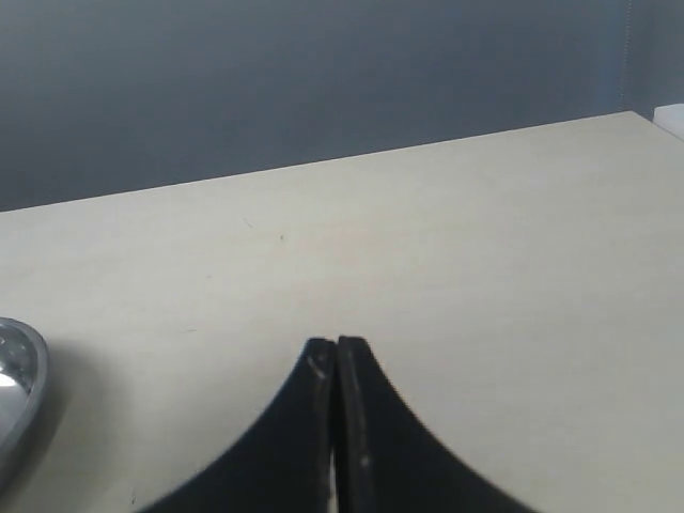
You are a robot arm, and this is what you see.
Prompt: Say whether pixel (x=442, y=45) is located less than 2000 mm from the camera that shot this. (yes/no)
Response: Yes

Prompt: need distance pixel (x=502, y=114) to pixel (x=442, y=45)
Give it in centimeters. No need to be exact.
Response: Approximately 16 cm.

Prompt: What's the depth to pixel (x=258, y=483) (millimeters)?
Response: 64 mm from the camera.

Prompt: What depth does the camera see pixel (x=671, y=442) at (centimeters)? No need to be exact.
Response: It's roughly 27 cm from the lens.

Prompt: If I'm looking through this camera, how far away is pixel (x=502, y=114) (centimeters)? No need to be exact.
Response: About 89 cm.

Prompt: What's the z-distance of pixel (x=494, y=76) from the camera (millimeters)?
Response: 847 mm, roughly.

